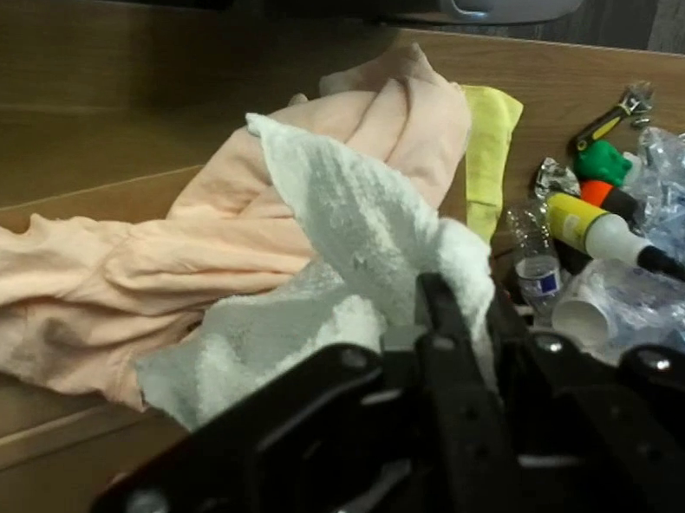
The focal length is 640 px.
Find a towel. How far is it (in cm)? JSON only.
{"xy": [493, 107], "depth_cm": 84.9}
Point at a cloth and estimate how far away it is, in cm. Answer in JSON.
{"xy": [58, 299], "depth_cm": 44.0}
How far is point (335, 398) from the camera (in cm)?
10.9
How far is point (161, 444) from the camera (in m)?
0.563
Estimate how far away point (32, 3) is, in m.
0.622
